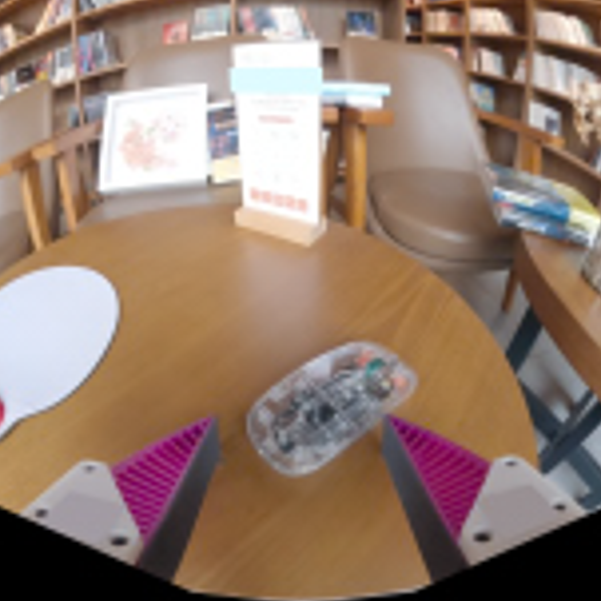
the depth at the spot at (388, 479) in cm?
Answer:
18.1
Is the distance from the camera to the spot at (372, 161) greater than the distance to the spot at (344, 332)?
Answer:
Yes
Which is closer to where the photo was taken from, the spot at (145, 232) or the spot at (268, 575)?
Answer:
spot at (268, 575)
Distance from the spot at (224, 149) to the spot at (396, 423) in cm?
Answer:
83.3
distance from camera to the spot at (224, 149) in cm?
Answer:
81.4
